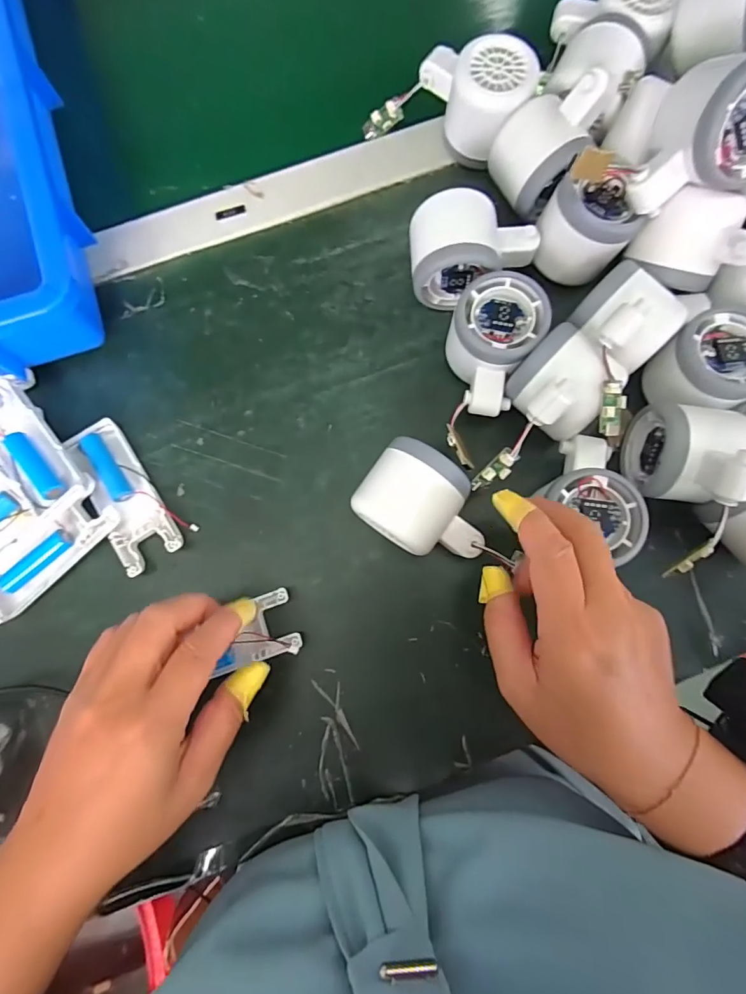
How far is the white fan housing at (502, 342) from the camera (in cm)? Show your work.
Opposite edges: (534, 281), (467, 412)
Real span ≈ 9.7 cm
Span in pixels = √((534 − 467)² + (412 − 281)²) = 147 px
Focal length ≈ 460 px
Depth = focal length × real span ÷ span in pixels = 460 × 9.7 ÷ 147 = 30.4 cm
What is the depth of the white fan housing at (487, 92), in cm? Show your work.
Opposite edges: (480, 36), (480, 167)
Real span ≈ 9.6 cm
Span in pixels = 167 − 36 = 131 px
Depth = focal length × real span ÷ span in pixels = 460 × 9.6 ÷ 131 = 33.7 cm
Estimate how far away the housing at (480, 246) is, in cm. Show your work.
Opposite edges: (409, 246), (539, 246)
Real span ≈ 9.0 cm
Span in pixels = 539 − 409 = 130 px
Depth = focal length × real span ÷ span in pixels = 460 × 9.0 ÷ 130 = 31.8 cm
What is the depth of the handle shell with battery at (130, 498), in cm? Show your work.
Opposite edges: (100, 419), (172, 553)
Real span ≈ 10.3 cm
Span in pixels = √((172 − 100)² + (553 − 419)²) = 152 px
Depth = focal length × real span ÷ span in pixels = 460 × 10.3 ÷ 152 = 31.2 cm
